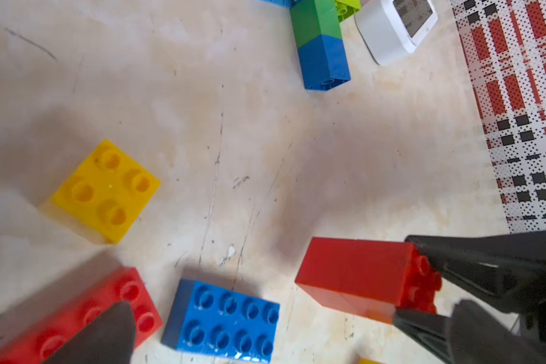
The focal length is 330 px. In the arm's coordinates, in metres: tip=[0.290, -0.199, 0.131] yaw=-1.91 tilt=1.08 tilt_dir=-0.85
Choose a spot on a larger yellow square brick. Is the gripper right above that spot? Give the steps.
Larger yellow square brick: at (106, 193)
Spot straight below the gripper: (158, 305)
Offset right in the picture ≈ -0.039 m
Offset up in the picture ≈ 0.044 m
Picture right, in the arm's axes = (cos(yaw), sin(yaw)) = (cos(-1.91), sin(-1.91)) = (-0.333, -0.943)
Picture up, in the arm's axes = (-sin(yaw), cos(yaw)) = (0.943, -0.333)
Move = offset right * picture right + offset up * picture up = -0.039 * (-0.333, -0.943) + 0.044 * (0.943, -0.333) = (0.054, 0.022) m
New position = tip + move = (0.290, -0.199) + (0.054, 0.022) = (0.344, -0.177) m
Distance to move = sqrt(0.054^2 + 0.022^2) = 0.058 m
Lined up (within 0.02 m)? 0.058 >= 0.02, so no
